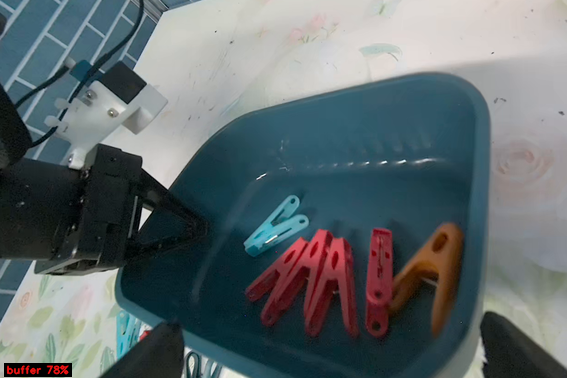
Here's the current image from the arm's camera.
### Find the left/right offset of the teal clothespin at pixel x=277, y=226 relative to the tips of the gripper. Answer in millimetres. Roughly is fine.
Left: 40 mm

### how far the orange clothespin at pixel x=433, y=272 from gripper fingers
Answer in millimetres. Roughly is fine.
Approximately 100 mm

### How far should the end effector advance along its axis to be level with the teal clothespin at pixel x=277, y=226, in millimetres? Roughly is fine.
Approximately 146 mm

